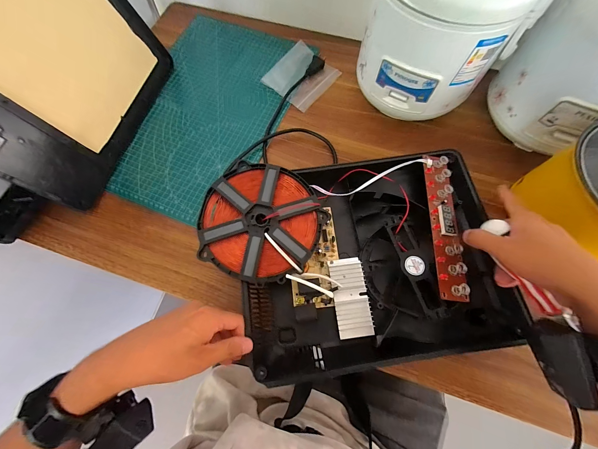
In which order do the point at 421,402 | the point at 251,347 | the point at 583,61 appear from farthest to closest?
the point at 421,402, the point at 583,61, the point at 251,347

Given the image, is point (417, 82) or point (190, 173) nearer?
point (417, 82)

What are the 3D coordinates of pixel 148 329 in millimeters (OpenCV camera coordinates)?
(-141, 99, 237)

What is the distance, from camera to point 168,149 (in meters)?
0.449

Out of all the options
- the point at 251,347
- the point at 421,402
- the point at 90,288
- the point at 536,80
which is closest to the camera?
the point at 251,347

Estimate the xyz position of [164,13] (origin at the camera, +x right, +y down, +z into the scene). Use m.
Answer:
(-0.317, -0.499, 0.595)

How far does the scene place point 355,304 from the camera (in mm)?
332

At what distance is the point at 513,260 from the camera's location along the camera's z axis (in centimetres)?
25.8

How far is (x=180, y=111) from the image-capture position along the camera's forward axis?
18.77 inches

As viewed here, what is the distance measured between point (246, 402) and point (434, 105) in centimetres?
56.3

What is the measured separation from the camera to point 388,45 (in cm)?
36.9

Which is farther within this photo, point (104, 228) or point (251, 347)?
point (104, 228)

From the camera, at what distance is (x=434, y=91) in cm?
38.3

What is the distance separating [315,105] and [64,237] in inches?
18.88

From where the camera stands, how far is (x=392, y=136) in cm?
44.8

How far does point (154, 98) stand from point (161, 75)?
0.050 meters

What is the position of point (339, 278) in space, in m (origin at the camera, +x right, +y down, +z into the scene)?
(0.054, 0.073, 0.337)

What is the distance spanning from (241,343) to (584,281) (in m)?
0.323

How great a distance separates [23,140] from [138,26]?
276 millimetres

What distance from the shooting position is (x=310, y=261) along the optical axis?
1.171 feet

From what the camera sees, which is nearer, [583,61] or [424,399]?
[583,61]

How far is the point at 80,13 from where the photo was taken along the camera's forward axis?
372mm

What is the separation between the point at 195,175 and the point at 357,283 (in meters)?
0.316
